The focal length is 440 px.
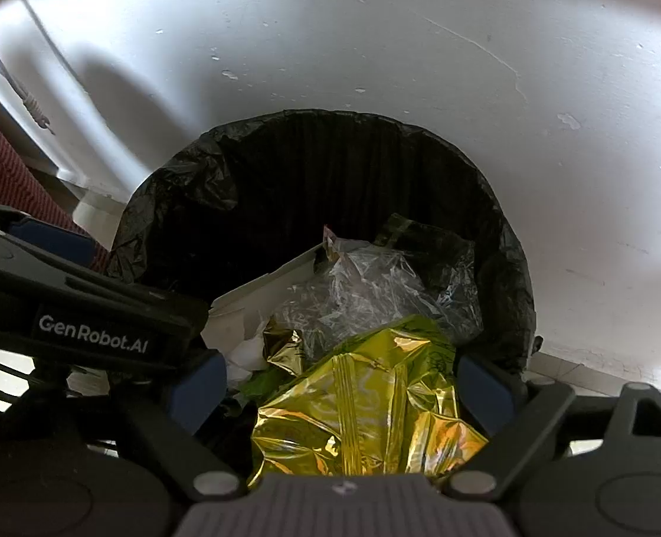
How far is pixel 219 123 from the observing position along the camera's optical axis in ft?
1.31

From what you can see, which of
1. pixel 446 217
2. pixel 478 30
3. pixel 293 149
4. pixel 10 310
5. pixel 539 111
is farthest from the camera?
pixel 293 149

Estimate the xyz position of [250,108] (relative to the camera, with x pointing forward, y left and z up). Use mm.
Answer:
(360, 70, 138)

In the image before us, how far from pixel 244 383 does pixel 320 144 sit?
0.21 metres

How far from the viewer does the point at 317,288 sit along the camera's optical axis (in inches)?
14.00

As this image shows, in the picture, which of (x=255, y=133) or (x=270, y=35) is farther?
(x=255, y=133)

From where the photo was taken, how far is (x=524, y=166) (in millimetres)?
280

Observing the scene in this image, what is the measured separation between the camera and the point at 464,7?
0.639 feet

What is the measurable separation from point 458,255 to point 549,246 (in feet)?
0.32

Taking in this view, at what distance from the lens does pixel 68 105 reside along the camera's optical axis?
513 mm

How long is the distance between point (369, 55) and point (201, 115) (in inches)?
8.22

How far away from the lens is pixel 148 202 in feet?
1.02

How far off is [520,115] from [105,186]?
76.7 centimetres

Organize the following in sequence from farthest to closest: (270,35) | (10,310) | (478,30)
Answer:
(270,35) > (478,30) > (10,310)

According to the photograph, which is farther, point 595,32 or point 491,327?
point 491,327

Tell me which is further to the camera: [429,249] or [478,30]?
[429,249]

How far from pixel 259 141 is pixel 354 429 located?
0.771ft

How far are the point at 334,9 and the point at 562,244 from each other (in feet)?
0.83

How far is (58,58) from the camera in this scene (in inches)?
15.91

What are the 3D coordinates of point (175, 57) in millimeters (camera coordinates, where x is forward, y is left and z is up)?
(333, 136, 181)

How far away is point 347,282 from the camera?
0.34 meters

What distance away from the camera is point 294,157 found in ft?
1.17

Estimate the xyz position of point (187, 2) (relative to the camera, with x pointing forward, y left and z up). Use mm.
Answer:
(267, 106, 193)
